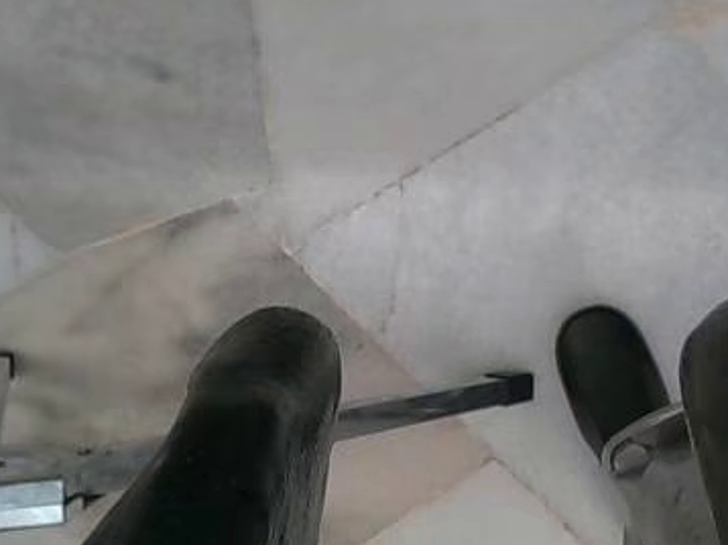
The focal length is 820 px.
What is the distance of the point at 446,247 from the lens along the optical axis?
622 mm

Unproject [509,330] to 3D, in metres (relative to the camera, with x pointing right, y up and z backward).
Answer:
(0.111, -0.045, -0.615)

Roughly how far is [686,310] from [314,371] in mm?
548

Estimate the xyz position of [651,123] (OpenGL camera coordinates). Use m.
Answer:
(0.211, 0.109, -0.585)

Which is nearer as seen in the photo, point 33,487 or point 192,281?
point 33,487

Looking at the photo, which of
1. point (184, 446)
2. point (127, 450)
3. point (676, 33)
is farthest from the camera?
point (676, 33)

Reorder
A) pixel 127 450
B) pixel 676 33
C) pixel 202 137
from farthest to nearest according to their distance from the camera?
pixel 202 137
pixel 676 33
pixel 127 450

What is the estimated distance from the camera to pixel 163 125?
0.665 meters

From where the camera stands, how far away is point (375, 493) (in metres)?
0.637

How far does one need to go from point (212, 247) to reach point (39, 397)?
200mm

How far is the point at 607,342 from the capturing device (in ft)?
1.907

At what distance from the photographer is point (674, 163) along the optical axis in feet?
1.912

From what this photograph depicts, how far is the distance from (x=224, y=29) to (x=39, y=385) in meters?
0.329

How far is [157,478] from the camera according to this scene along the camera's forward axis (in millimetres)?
69

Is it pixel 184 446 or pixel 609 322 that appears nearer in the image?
pixel 184 446

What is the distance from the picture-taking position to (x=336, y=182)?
637 millimetres

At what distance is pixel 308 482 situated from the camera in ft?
0.278

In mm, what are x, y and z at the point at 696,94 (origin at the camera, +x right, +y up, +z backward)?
(242, 129, -578)

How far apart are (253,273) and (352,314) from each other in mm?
85

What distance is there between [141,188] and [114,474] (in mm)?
324

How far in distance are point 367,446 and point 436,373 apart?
0.079m

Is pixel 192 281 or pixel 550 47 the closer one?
pixel 550 47

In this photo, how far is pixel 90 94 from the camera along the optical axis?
2.223ft
